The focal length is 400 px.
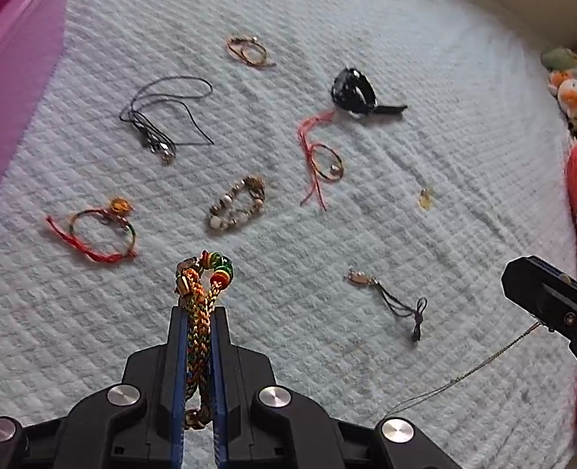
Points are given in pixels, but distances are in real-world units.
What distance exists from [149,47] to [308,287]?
365mm

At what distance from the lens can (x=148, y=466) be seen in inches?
2.37

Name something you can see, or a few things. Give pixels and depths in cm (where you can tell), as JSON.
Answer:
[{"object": "red cord bracelet", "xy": [100, 234]}, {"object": "dark cord necklace", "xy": [161, 115]}, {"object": "beaded bracelet", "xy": [237, 205]}, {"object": "small dark cord charm", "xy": [389, 297]}, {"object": "black watch", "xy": [356, 89], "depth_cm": 54.6}, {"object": "braided multicoloured bracelet", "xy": [198, 297]}]

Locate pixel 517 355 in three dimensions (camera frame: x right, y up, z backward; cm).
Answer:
(35.5, -17.8, -51.0)

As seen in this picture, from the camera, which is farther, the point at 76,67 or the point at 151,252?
the point at 76,67

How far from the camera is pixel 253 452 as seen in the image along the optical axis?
6.7cm

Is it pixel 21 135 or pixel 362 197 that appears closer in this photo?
pixel 21 135

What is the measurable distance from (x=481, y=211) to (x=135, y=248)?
0.516m

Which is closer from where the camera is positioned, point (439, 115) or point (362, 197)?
point (362, 197)

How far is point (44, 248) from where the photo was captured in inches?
12.45

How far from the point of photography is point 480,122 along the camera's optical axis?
0.712 metres

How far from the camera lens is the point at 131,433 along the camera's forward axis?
0.217 feet

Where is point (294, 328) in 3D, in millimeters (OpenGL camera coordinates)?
(8, -93, -391)

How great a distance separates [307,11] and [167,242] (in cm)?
50.2

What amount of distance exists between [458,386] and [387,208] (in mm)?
246

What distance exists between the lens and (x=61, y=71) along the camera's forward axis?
0.396 meters

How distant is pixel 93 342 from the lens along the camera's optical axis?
305 millimetres

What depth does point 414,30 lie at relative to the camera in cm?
76.4
